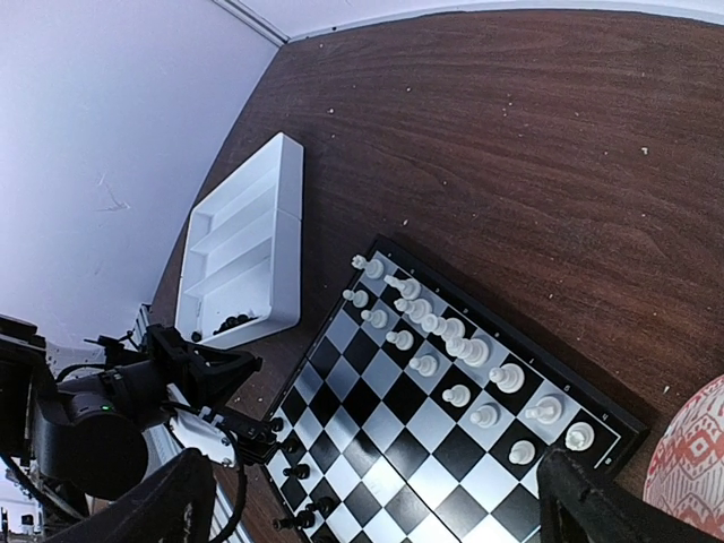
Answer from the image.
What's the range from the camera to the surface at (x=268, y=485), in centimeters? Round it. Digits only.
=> 38
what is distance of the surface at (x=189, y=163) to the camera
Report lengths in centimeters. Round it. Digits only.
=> 78
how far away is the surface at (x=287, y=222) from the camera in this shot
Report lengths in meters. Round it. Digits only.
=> 0.46
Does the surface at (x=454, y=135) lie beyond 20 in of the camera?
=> nope
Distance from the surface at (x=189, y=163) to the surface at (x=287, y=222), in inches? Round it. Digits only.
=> 19
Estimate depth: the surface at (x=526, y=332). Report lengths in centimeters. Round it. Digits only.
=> 26
